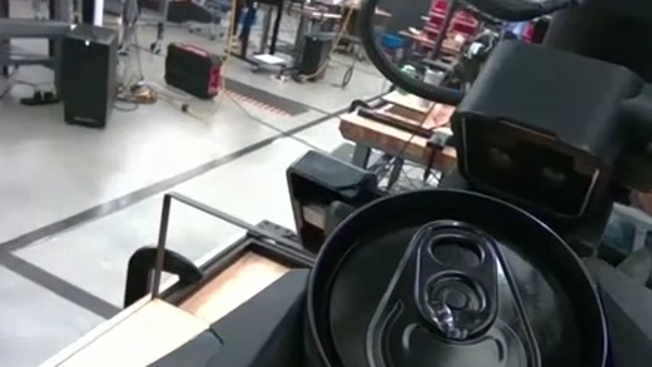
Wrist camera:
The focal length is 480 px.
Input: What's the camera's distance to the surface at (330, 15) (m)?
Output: 5.511 m
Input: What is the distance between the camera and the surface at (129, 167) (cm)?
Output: 299.5 cm
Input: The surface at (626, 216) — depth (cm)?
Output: 168.9 cm
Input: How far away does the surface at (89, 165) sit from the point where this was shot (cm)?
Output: 288.9 cm
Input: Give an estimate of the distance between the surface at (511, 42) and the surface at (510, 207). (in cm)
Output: 7.5 cm
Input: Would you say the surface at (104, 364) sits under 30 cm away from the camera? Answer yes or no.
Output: no
